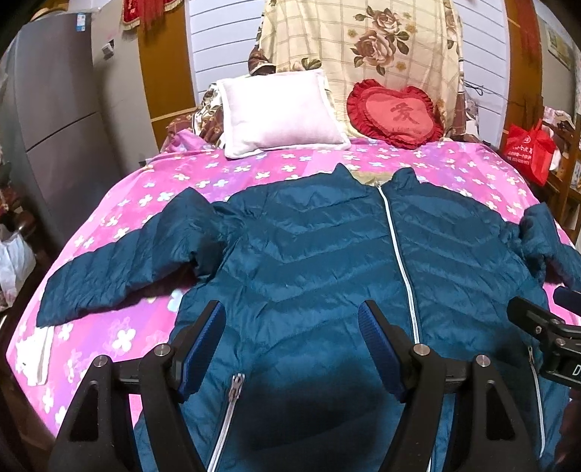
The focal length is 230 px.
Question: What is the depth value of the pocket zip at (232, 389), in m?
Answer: 0.172 m.

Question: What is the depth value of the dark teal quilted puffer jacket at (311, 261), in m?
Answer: 0.294 m.

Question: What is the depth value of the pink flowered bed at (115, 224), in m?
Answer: 0.444 m.

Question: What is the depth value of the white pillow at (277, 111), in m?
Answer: 0.685 m.

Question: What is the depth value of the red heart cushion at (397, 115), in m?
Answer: 0.807 m.

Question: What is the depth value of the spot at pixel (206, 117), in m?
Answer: 0.819 m.

